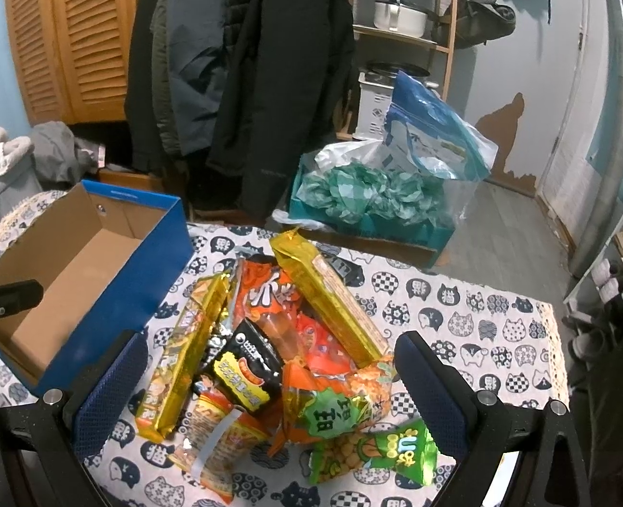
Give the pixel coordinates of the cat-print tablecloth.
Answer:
(478,324)

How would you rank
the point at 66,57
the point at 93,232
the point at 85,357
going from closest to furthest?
1. the point at 85,357
2. the point at 93,232
3. the point at 66,57

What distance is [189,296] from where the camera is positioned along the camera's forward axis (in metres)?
0.383

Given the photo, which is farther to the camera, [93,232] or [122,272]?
[93,232]

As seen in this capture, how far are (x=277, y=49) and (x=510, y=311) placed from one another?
0.591 m

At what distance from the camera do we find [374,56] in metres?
0.840

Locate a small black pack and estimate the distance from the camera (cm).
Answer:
(249,365), 27.0 cm

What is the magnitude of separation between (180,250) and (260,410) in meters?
0.258

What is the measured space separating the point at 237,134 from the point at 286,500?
2.327 feet

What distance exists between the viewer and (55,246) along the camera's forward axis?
0.361m

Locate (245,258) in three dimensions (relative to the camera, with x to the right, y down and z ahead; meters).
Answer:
(-0.091, 0.007, 0.402)

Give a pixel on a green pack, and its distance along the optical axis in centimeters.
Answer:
(381, 452), 22.9 centimeters

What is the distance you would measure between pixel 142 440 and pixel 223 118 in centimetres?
65.6

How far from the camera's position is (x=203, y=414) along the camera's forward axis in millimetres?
247

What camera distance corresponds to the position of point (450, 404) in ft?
0.230

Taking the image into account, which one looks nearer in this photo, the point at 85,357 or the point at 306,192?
the point at 85,357

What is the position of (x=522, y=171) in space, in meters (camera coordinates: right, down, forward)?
(1.315, -0.484, 1.437)

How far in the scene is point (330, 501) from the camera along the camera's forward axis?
22.4 centimetres

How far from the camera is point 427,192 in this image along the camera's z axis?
517 mm

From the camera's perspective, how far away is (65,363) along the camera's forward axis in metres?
0.201
